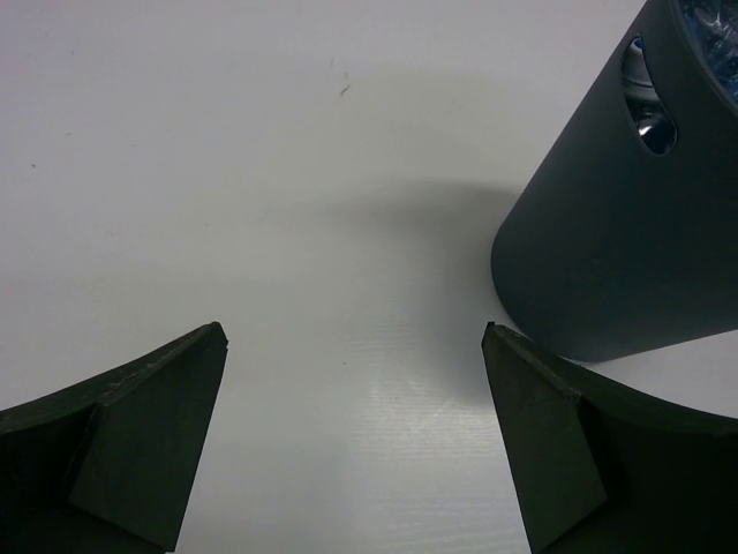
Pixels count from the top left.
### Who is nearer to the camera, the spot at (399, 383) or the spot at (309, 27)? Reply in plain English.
The spot at (399, 383) is nearer the lens.

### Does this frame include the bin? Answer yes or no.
Yes.

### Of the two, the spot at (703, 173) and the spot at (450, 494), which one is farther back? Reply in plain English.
My answer is the spot at (450, 494).

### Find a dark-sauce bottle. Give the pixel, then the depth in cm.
There isn't a dark-sauce bottle in this view.

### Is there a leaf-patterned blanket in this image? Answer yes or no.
No.

